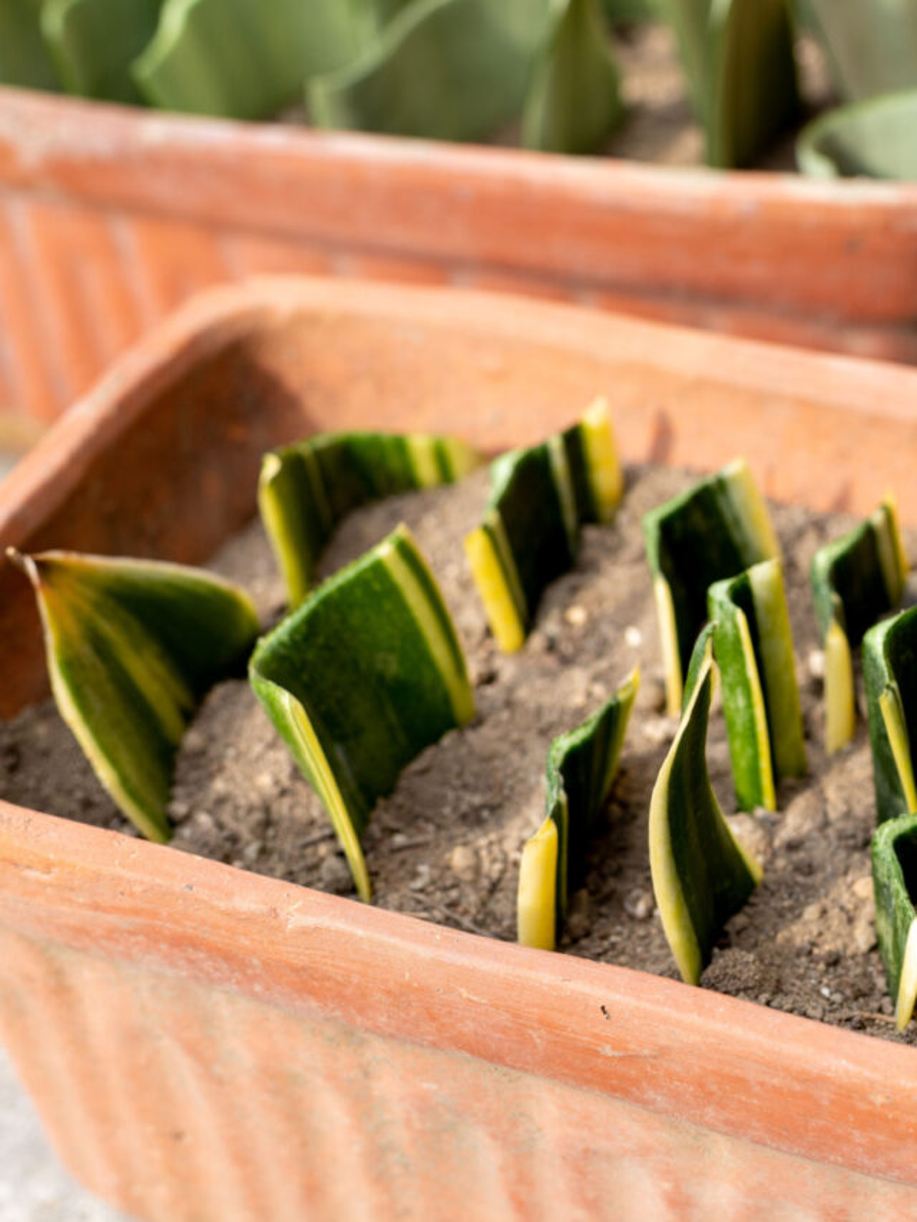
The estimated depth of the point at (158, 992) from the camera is 465 mm.
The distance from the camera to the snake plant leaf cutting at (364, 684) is 497 mm.
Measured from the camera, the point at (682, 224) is 604 mm away.
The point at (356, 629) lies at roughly 492 mm from the camera.
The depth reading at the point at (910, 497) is 543 mm.
